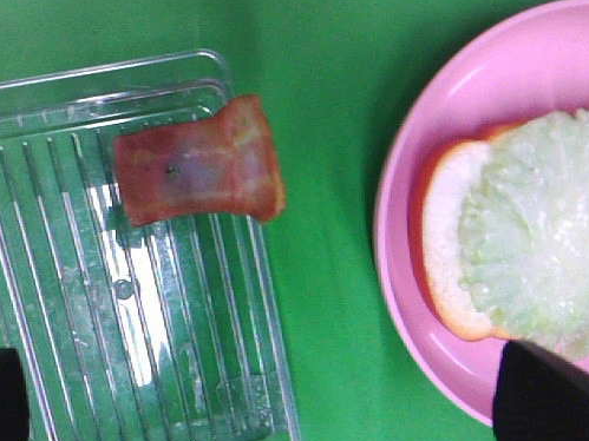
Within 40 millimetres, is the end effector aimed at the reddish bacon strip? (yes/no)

Yes.

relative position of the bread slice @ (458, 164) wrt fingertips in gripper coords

93 millimetres to the right / 7 millimetres up / 158 millimetres forward.

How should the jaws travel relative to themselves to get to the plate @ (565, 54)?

149 millimetres to the right / 52 millimetres up / 190 millimetres forward.

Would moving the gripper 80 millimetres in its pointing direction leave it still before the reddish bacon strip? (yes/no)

Yes.

